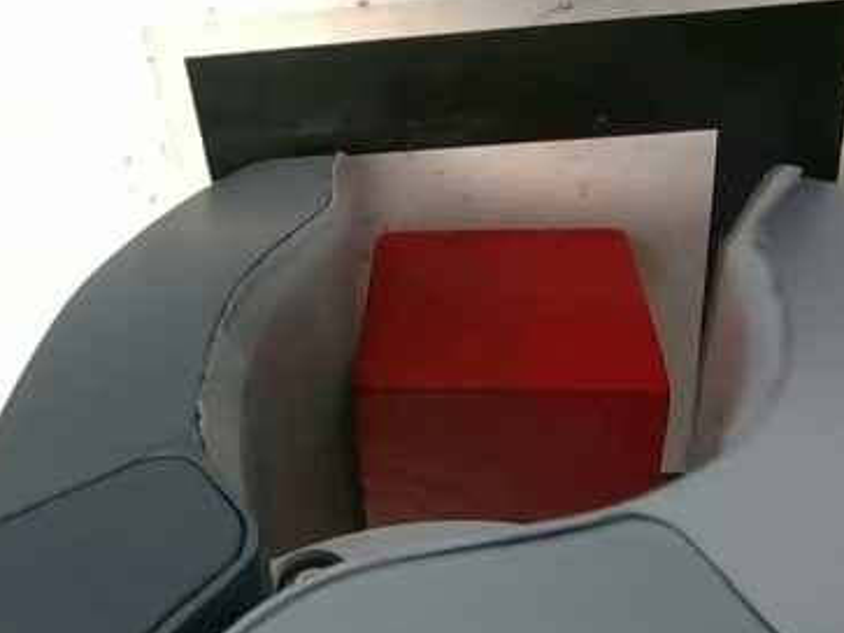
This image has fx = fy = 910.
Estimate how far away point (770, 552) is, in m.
0.061
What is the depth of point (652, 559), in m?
0.061
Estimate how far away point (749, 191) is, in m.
0.141
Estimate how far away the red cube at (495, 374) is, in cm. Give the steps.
Actual size ~ 4.0 cm
Endpoints: (357, 379), (664, 370)
Size in pixels = sqrt((664 - 357)**2 + (379 - 370)**2) = 307 px
Depth = focal length * actual size / size in pixels = 910 * 4.0 / 307 = 11.9 cm
